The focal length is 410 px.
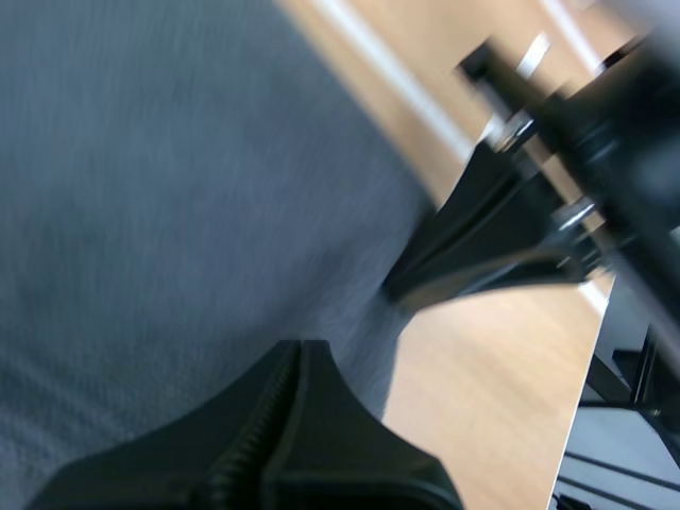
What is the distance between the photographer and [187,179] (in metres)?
0.14

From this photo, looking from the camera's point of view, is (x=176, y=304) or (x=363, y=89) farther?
(x=363, y=89)

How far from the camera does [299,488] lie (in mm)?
46

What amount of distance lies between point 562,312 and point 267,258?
7.55 inches

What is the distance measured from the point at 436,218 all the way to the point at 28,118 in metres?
0.14

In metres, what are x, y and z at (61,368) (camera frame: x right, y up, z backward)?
(-0.076, -0.031, -0.109)

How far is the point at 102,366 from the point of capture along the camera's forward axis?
114mm

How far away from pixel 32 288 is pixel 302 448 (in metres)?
0.10

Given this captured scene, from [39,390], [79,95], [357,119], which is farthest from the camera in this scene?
[357,119]

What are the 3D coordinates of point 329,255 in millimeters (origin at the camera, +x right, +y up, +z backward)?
(-7, -1, -165)

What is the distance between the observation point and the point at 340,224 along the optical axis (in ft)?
0.56

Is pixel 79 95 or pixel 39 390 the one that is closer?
pixel 39 390

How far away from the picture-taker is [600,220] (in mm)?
131

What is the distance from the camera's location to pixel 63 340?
11.2 centimetres

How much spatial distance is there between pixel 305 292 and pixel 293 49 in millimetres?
101

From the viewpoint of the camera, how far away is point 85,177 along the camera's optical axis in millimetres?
123

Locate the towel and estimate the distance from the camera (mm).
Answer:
(158, 213), 132 mm

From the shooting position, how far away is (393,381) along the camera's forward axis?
0.18 metres
